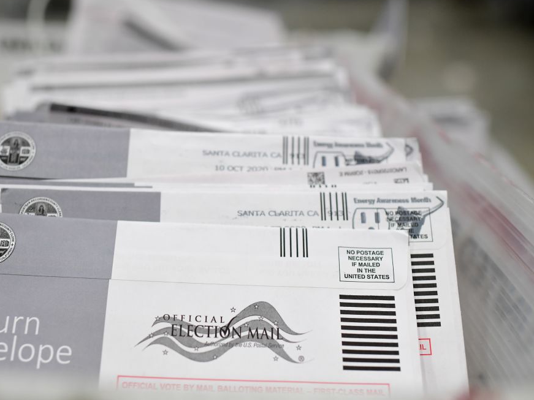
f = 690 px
the black barcode at pixel 369,332 grip opening (inches) = 1
approx. length of the wavy banner graphic (inches) = 3
